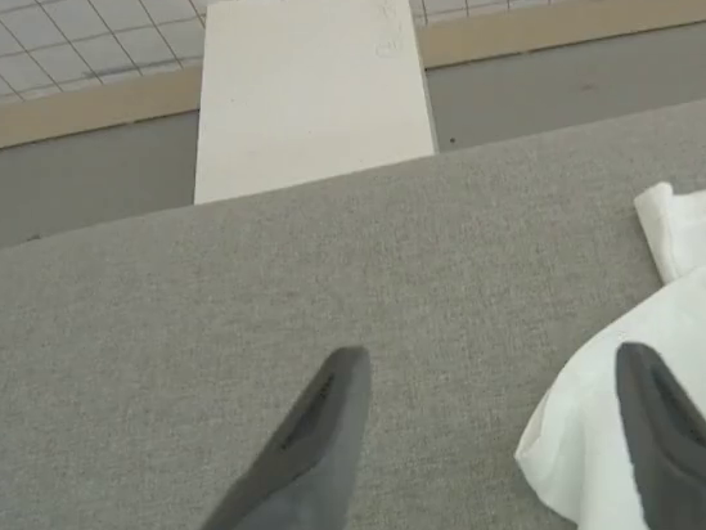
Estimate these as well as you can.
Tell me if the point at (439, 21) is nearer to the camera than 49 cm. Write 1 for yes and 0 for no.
0
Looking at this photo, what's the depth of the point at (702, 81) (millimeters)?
730 mm
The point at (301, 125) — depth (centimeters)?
62.3 cm
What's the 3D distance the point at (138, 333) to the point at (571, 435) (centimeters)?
17.5 cm
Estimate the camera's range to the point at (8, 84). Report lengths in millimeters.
829 mm
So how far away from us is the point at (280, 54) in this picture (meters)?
0.685 m
